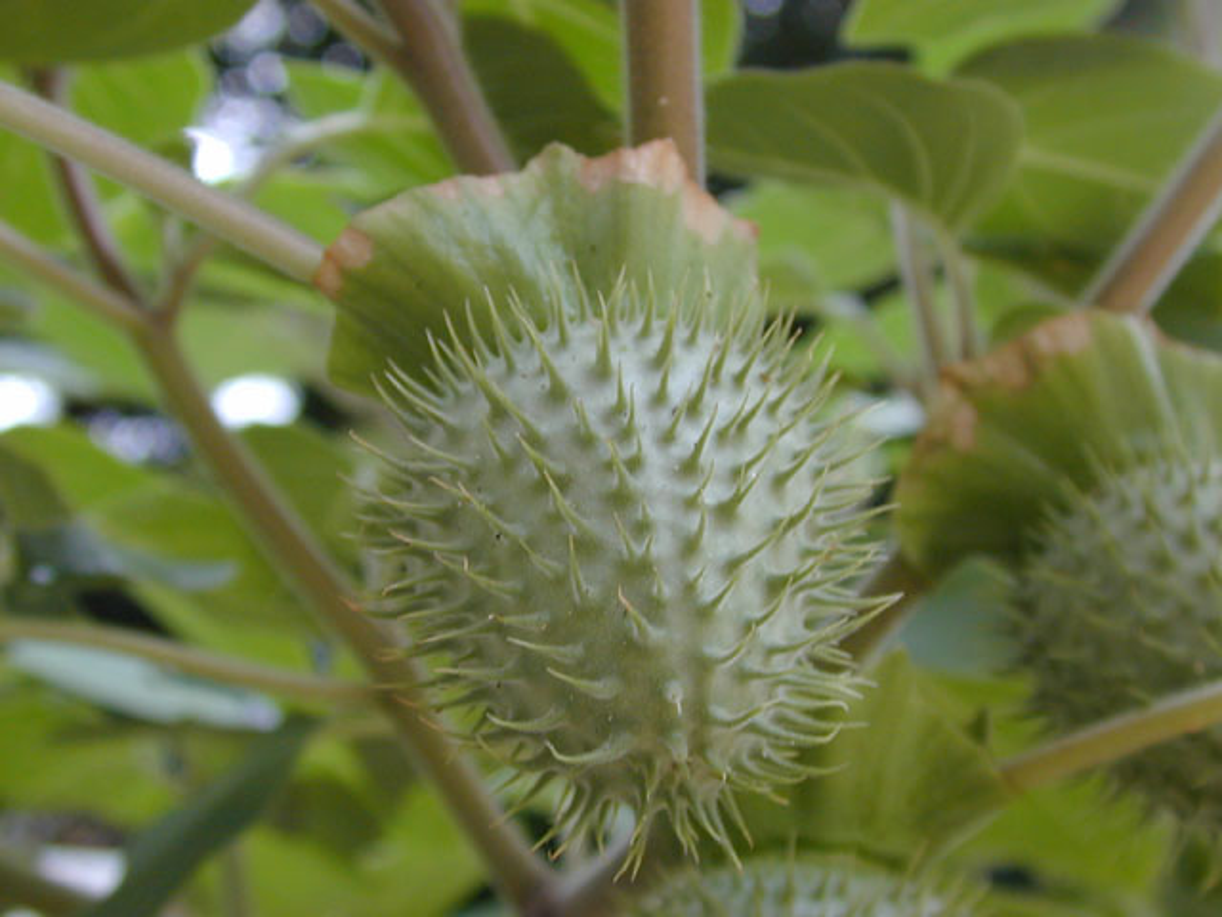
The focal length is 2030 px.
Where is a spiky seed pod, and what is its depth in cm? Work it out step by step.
Location: (631, 553)
Opposite edges: (520, 308), (730, 851)
Span in pixels = sqrt((730 - 520)^2 + (851 - 308)^2) = 582 px
Actual span ≈ 3.9 cm
Distance = focal length * actual span / span in pixels = 2030 * 3.9 / 582 = 13.6 cm
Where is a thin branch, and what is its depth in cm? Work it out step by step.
Location: (346, 621)
Opposite edges: (140, 329), (535, 891)
Span in pixels = sqrt((535 - 140)^2 + (891 - 329)^2) = 687 px
Actual span ≈ 6.3 cm
Distance = focal length * actual span / span in pixels = 2030 * 6.3 / 687 = 18.6 cm
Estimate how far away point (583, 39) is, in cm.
19.6
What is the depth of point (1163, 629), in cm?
16.2
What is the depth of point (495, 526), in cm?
13.6
